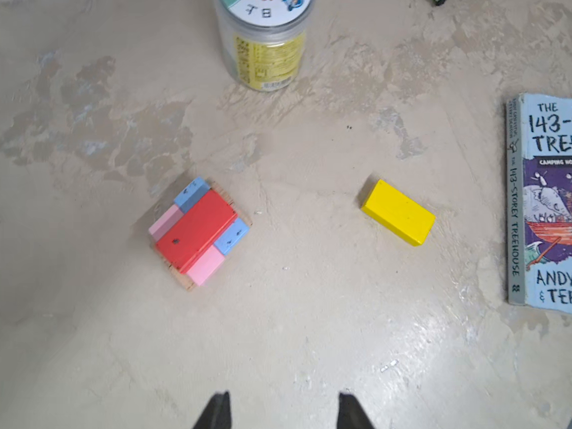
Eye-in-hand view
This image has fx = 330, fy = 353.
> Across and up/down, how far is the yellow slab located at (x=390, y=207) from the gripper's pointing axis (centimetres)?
Go 10 centimetres right and 6 centimetres down.
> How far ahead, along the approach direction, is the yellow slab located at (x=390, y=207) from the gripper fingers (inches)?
About 8 inches.
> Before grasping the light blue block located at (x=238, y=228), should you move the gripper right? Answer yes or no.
no
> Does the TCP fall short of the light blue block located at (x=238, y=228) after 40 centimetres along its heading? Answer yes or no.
no
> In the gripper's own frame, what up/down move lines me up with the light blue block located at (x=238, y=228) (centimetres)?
You'd move 6 centimetres down.
